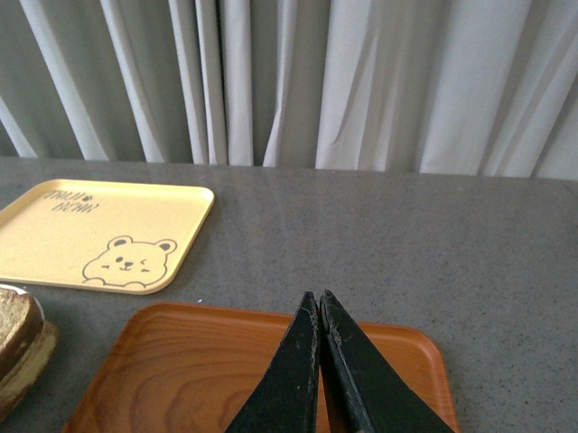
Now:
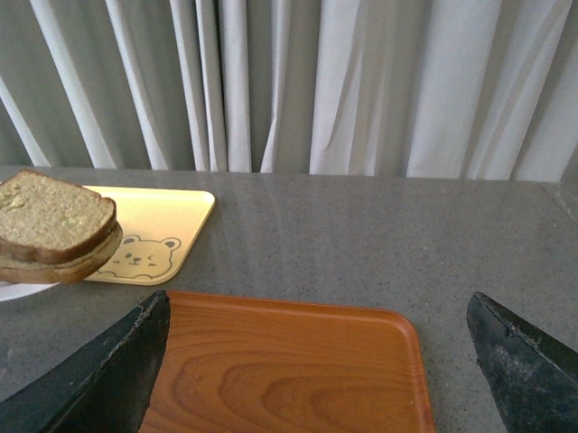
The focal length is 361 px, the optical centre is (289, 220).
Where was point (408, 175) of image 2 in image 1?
[422, 171]
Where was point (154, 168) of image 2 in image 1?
[149, 160]
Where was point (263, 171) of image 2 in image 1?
[266, 165]
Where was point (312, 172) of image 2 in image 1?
[318, 167]
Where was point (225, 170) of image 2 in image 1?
[225, 163]
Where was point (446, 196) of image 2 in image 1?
[464, 194]
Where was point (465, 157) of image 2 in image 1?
[484, 152]
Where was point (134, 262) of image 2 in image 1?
[125, 268]
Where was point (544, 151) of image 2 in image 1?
[570, 146]
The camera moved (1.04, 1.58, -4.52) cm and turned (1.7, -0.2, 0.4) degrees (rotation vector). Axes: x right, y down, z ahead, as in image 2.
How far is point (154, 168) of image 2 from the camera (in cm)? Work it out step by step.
In image 1: (149, 160)
Lens distortion: small
Corrected for the turn = (149, 160) rotated by (-1.7, 0.2, -0.4) degrees = (151, 172)
Parallax in y = 172 - 168 = 4 px, too small to triangulate
Estimated depth ≈ 73.6 cm
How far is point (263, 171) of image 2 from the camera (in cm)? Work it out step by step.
In image 1: (266, 165)
Lens distortion: small
Corrected for the turn = (266, 165) rotated by (-1.7, 0.2, -0.4) degrees = (267, 176)
Parallax in y = 176 - 171 = 5 px, too small to triangulate
Estimated depth ≈ 70.5 cm
